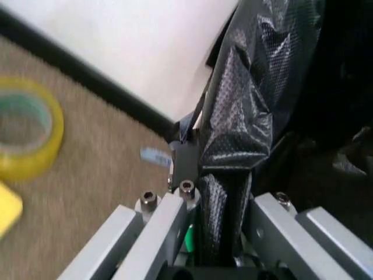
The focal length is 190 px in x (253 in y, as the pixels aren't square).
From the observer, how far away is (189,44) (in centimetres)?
34.4

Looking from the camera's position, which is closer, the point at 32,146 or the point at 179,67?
the point at 32,146

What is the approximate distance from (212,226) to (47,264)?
0.30 metres

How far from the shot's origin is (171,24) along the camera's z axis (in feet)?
1.06

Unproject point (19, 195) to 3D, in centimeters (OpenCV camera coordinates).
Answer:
(-25.3, 6.1, 28.5)

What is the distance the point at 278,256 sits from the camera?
7.1 centimetres

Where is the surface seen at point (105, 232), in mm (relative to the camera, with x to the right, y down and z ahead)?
(-31, 26, 71)

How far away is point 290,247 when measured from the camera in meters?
0.07

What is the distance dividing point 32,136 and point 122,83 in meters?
0.18

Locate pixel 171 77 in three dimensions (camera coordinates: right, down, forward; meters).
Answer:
(-0.030, -0.098, 0.390)

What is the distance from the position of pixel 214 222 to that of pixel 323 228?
0.140 ft

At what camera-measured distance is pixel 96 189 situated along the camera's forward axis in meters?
0.35

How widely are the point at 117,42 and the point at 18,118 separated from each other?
0.19 m

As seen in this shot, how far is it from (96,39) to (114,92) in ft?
0.29

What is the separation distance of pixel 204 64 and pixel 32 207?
34.3 cm

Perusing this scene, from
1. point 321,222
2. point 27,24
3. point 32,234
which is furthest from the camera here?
point 27,24

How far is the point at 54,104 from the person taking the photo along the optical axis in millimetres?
321

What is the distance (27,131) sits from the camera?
31.9cm

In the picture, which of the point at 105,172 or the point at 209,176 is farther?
the point at 105,172

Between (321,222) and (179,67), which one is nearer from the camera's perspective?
(321,222)

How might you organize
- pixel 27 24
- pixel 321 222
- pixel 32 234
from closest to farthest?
pixel 321 222 → pixel 32 234 → pixel 27 24

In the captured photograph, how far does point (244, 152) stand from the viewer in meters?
0.09

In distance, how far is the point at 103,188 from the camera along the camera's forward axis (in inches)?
14.20
